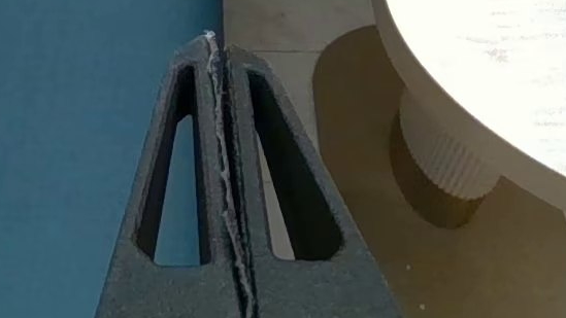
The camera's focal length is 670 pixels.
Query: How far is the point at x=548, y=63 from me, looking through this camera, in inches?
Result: Somewhere near 15.1 inches.
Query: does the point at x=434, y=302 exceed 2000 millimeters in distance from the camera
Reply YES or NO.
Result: NO.
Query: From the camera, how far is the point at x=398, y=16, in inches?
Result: I'd estimate 15.5 inches.
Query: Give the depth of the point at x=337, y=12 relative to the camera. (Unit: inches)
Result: About 64.0 inches from the camera.
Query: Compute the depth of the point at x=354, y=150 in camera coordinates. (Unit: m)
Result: About 1.386 meters.
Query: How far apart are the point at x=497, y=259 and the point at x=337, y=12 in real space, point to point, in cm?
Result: That's roughly 66.6 centimeters.
